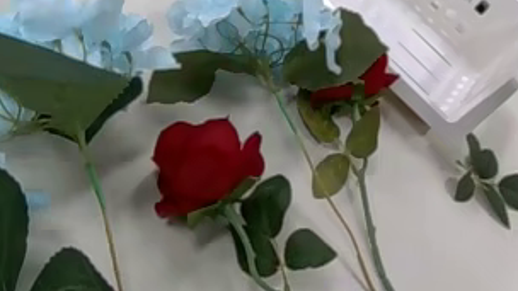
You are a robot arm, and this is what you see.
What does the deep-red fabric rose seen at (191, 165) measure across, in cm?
7.5 cm.
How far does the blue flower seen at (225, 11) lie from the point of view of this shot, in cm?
55.7 cm.
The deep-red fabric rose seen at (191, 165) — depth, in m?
0.473 m.
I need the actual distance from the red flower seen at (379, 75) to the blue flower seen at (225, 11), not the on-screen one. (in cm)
17.3 cm.
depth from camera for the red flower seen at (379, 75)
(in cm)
65.4 cm.
